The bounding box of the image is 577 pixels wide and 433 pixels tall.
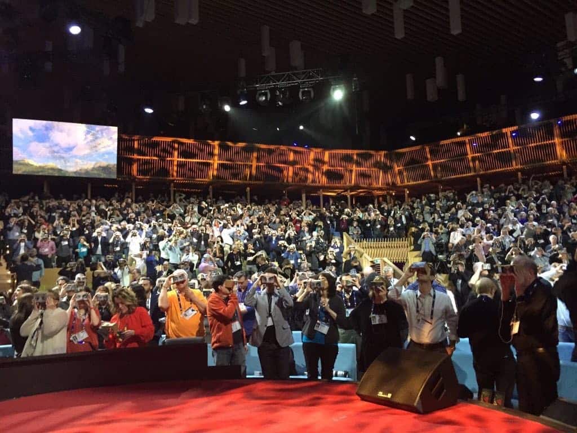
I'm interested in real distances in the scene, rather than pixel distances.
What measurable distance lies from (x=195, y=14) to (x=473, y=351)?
856cm

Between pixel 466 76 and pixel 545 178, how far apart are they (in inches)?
256

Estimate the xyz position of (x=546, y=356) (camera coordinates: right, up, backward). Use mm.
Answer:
(1742, -944, -3422)

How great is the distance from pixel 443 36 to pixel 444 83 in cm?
121

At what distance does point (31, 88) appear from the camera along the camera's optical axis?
16656mm

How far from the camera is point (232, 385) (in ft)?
11.1

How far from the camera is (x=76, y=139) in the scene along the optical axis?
701 inches

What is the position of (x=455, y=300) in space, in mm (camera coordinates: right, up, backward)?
(2317, -1172, -7062)

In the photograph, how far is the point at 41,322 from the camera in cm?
467

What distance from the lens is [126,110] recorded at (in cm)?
2014

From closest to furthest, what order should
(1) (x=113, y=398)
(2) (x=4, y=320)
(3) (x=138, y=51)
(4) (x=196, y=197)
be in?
(1) (x=113, y=398)
(2) (x=4, y=320)
(3) (x=138, y=51)
(4) (x=196, y=197)

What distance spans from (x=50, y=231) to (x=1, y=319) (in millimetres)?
5843

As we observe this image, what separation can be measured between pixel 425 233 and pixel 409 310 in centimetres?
949

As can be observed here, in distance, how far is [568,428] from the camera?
2.12 metres

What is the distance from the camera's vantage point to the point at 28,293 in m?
5.33

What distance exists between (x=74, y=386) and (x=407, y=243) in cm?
1440

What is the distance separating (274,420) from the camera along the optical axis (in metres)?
2.57

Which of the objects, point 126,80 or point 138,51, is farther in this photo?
point 126,80

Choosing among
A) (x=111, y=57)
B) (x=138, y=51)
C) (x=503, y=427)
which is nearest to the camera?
(x=503, y=427)

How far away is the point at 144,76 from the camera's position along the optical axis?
17.3 meters

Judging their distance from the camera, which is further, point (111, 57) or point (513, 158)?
point (513, 158)

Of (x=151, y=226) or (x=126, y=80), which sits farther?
(x=126, y=80)

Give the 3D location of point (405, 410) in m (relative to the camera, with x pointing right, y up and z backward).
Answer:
(0.60, -1.00, -2.61)
